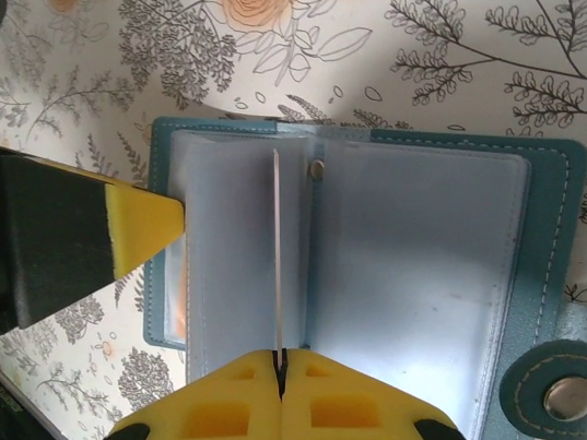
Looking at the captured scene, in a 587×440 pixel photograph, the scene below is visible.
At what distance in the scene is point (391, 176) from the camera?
0.445 ft

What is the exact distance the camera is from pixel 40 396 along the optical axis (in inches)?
13.21

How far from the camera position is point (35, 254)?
0.139 metres

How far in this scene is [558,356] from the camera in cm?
11.4

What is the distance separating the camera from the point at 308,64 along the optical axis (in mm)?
154

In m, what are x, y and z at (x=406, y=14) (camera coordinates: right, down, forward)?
(0.035, -0.064, 0.132)

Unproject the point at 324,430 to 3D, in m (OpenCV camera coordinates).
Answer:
(0.004, 0.030, 0.062)

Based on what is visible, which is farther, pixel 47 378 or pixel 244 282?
pixel 47 378

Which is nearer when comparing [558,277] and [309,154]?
[558,277]

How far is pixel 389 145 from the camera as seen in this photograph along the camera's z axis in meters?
0.136

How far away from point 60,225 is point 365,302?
10.7 cm

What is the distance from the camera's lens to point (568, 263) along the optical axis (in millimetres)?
116

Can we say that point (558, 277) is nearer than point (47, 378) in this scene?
Yes

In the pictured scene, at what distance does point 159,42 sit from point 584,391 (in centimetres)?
20.6

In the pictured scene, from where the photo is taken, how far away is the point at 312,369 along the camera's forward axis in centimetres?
8.2

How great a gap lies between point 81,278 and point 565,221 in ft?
0.498

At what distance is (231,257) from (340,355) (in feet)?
0.177
